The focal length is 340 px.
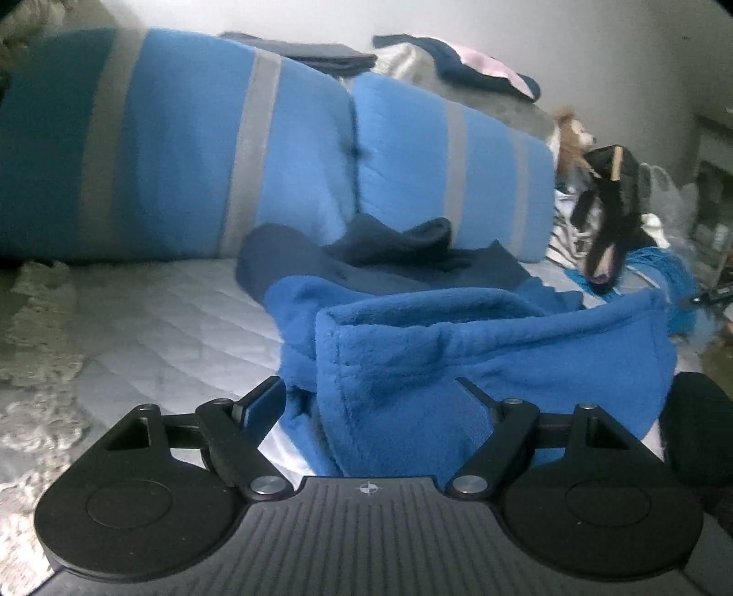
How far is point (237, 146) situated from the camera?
0.379m

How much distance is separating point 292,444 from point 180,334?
162 millimetres

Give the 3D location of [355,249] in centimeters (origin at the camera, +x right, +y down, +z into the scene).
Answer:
(-1.5, -7.7, 44.7)

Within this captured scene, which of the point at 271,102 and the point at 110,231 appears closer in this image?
the point at 110,231

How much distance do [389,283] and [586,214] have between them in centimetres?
71.6

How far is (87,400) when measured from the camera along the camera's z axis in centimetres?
18.5

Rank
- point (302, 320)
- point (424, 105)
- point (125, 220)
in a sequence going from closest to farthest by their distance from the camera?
point (302, 320)
point (125, 220)
point (424, 105)

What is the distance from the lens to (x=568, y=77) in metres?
0.978

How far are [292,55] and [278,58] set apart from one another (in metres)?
0.119

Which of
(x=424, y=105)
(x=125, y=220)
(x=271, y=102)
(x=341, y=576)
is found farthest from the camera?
(x=424, y=105)

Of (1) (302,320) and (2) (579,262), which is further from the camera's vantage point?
(2) (579,262)

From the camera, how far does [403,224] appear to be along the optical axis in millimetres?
574

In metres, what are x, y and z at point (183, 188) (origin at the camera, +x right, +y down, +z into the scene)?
(-0.223, -0.145, 0.354)

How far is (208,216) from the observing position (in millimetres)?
389

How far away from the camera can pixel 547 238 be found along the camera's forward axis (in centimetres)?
79.6

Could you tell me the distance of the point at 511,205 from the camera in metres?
0.684

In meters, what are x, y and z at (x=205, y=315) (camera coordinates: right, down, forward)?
(-0.169, 0.008, 0.330)

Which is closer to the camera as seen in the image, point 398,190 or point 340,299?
point 340,299

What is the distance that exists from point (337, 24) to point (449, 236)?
62.7cm

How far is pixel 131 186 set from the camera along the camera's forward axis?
31.0cm

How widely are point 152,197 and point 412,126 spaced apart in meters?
0.430

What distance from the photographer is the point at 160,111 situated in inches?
11.97

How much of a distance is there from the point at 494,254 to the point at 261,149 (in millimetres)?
418
